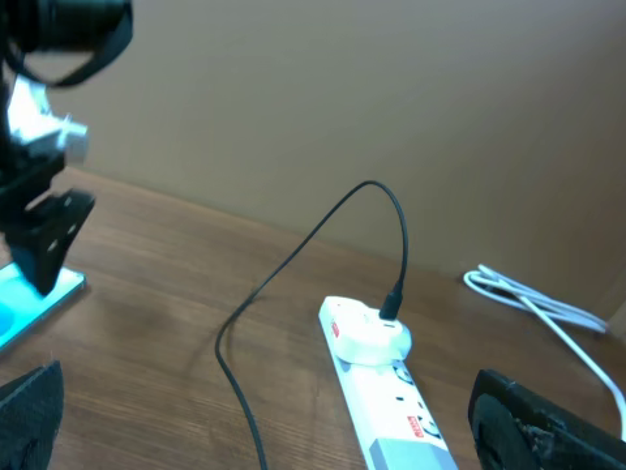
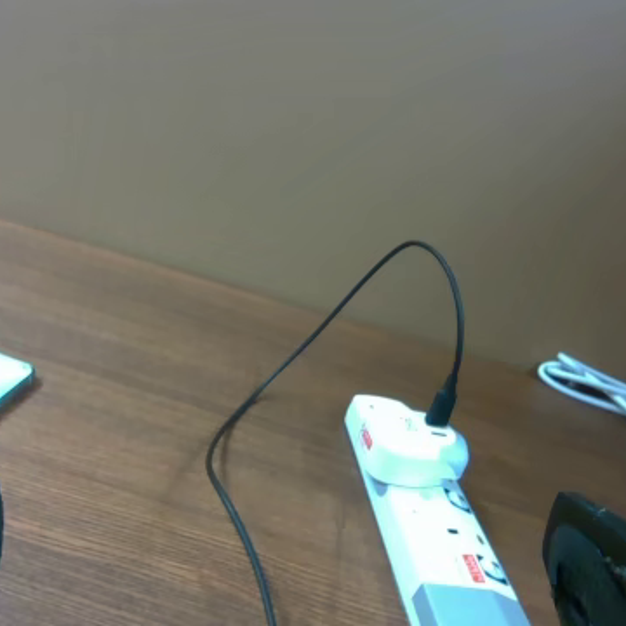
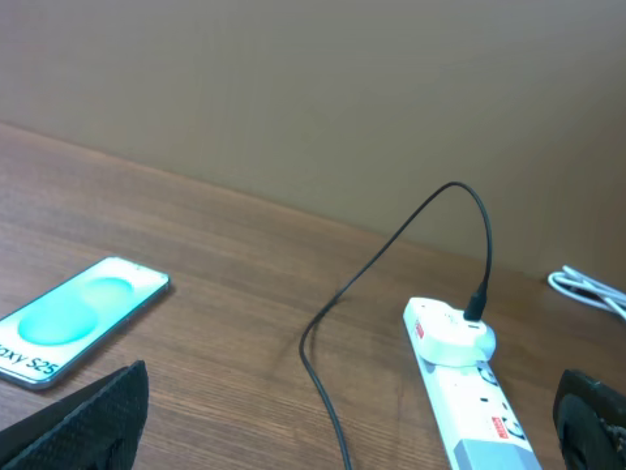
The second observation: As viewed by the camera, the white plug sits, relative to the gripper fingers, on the right.
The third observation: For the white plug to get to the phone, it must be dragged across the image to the left.
